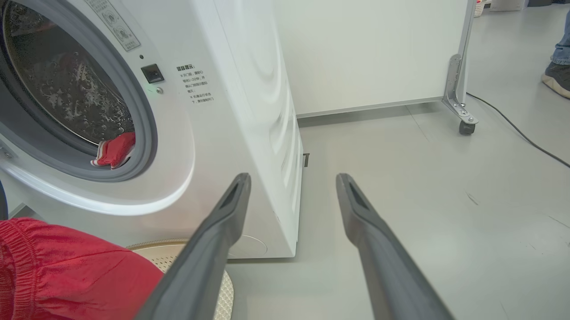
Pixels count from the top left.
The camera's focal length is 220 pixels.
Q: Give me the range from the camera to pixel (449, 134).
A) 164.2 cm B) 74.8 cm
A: B)
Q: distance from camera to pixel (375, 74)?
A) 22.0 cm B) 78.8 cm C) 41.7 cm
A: B)
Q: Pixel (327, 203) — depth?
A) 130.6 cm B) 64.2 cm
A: B)
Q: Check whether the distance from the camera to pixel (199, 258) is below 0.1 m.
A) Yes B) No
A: A)
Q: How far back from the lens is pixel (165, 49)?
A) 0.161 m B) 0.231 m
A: B)
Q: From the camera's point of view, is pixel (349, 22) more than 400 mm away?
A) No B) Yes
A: B)
